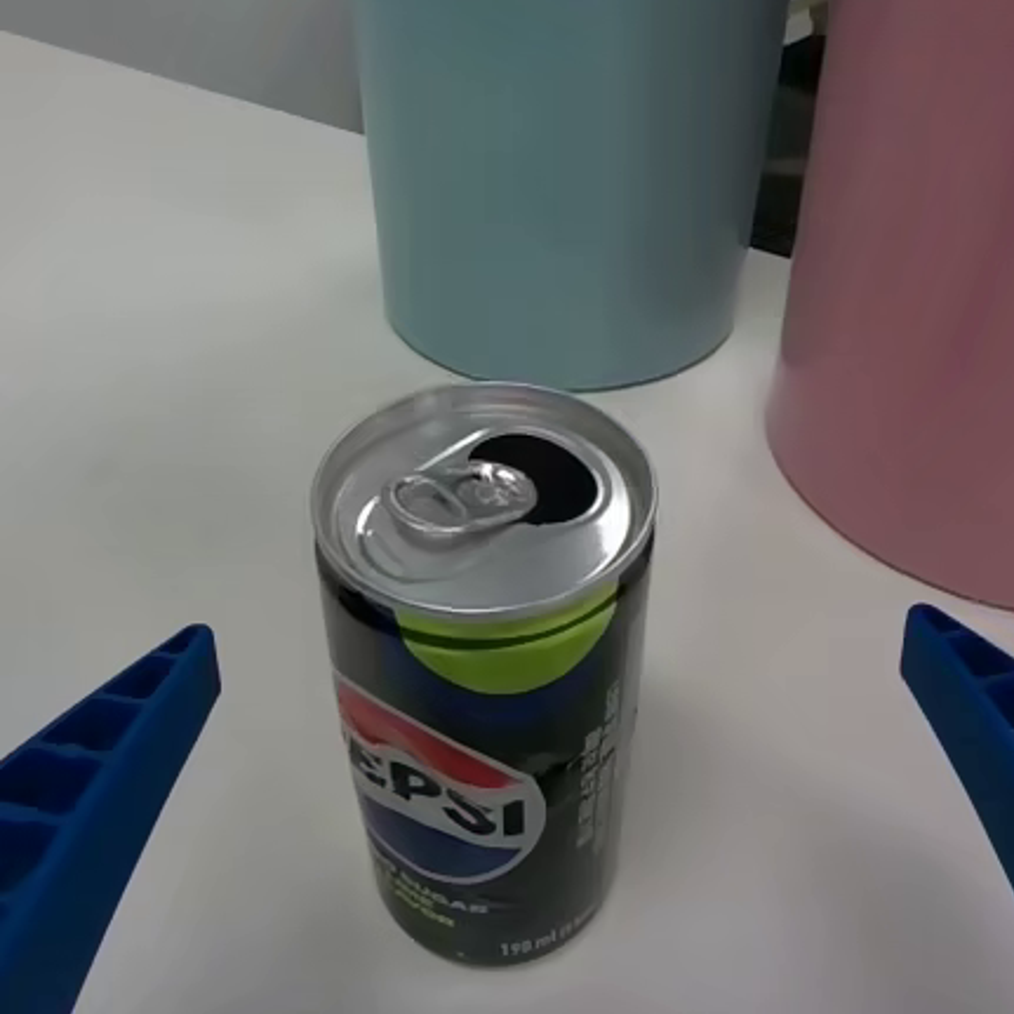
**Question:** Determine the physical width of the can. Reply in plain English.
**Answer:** Just about 48 mm.

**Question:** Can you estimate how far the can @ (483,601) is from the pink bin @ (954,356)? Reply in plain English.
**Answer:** Roughly 155 mm in a straight line.

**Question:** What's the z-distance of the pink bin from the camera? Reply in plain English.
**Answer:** 227 mm or so.

